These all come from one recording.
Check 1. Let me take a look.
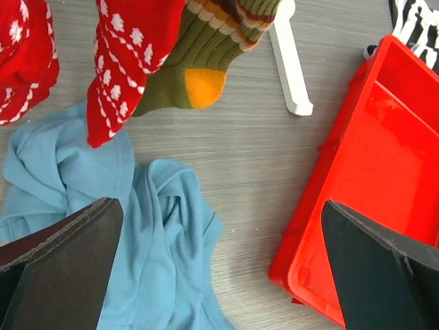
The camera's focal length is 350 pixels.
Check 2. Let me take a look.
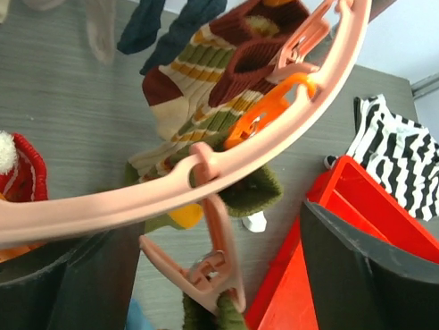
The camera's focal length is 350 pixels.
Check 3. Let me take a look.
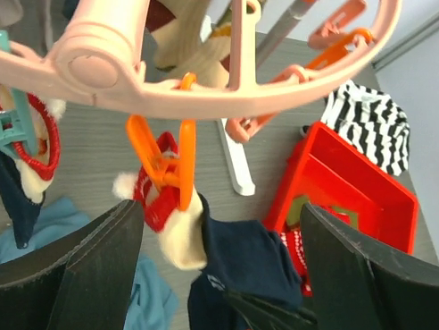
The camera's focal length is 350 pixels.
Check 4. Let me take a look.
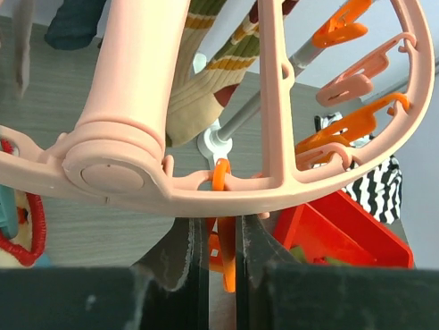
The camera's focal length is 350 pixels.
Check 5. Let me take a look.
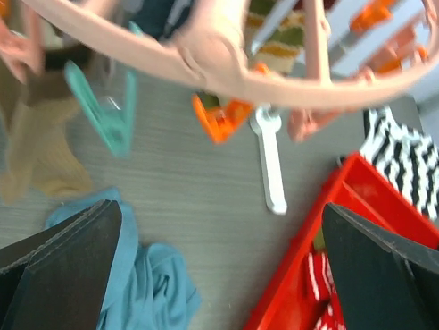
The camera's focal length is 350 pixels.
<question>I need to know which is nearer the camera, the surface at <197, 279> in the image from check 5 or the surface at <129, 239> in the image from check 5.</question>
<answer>the surface at <129, 239> in the image from check 5</answer>
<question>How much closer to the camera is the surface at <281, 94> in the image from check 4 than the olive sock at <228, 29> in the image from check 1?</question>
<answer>4.8 inches</answer>
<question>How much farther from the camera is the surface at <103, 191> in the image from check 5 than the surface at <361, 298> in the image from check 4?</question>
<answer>19.6 inches</answer>
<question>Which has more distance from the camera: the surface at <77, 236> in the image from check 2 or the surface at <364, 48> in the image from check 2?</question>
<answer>the surface at <364, 48> in the image from check 2</answer>
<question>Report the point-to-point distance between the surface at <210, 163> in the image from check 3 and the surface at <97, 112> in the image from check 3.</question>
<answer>7.9 inches</answer>
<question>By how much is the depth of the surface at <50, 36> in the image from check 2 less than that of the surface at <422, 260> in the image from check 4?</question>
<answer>13.4 inches</answer>
